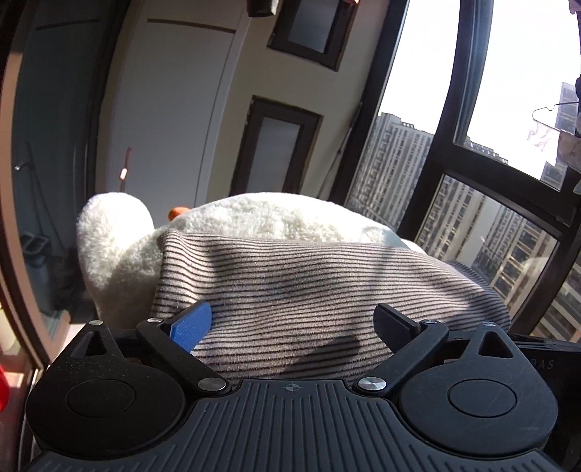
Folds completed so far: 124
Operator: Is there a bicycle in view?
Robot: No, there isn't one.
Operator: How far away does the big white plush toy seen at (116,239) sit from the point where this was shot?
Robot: 8.8 in.
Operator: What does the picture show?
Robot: A gripper is in front of a striped cloth and something white and fluffy, beside large windows looking out on tall buildings.
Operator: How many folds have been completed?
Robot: 124 folds have been completed so far.
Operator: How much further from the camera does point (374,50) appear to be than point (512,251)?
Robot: 26.3 in.
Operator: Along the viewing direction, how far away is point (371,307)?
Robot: 6.3 in.
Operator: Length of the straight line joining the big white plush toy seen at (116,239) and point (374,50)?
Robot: 70.9 in.
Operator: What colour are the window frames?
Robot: The window frames are black.
